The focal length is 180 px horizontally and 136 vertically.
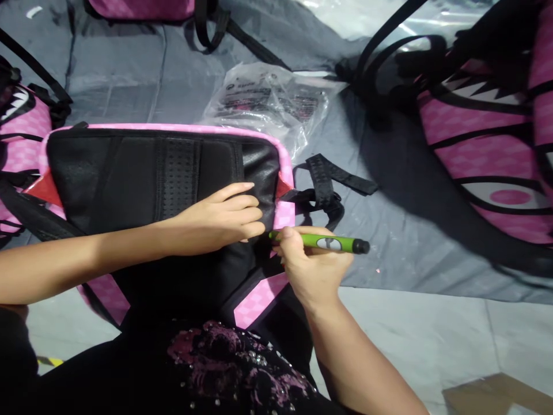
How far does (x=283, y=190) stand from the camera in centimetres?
26.9

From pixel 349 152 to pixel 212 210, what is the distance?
1.163 ft

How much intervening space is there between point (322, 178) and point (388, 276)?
0.253 metres

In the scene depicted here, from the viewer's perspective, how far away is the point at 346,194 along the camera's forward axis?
421 mm

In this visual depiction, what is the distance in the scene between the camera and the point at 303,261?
0.746 feet

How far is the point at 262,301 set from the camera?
0.953ft

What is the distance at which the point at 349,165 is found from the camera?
1.433 ft

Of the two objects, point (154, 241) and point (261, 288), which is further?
point (261, 288)

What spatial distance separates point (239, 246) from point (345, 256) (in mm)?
127

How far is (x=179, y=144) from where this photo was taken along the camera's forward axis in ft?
0.594

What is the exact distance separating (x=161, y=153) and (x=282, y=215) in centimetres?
19.9

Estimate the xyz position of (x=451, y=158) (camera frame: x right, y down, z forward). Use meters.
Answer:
(0.274, -0.110, 0.450)

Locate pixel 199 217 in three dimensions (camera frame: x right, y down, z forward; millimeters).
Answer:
(-81, 15, 185)

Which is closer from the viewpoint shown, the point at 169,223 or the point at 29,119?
the point at 169,223

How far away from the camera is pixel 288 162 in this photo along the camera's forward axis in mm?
270

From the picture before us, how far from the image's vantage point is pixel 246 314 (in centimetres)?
28.2

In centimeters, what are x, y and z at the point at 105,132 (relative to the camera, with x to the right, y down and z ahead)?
(-17.2, -10.7, 14.1)

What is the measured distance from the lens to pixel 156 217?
0.215 meters

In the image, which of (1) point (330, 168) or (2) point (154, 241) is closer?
(2) point (154, 241)

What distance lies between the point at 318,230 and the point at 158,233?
7.23 inches

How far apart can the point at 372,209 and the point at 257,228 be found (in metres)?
0.280
